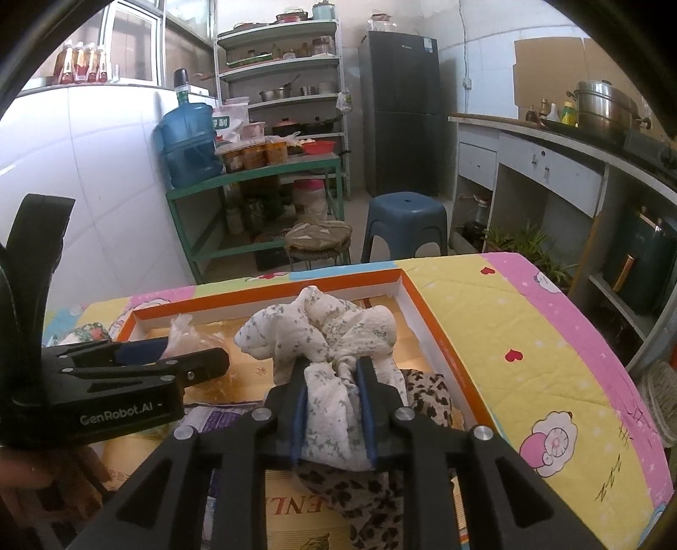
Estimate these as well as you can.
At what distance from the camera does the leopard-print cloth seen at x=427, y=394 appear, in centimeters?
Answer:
11.6 centimeters
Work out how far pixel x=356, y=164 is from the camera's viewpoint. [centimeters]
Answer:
221.0 centimeters
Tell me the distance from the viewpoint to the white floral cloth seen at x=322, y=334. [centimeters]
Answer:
11.6 centimeters
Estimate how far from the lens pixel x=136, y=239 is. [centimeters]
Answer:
74.5 centimeters
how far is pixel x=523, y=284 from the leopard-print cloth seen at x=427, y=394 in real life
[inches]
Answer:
9.9 inches
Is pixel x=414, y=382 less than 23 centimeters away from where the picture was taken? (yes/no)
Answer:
Yes
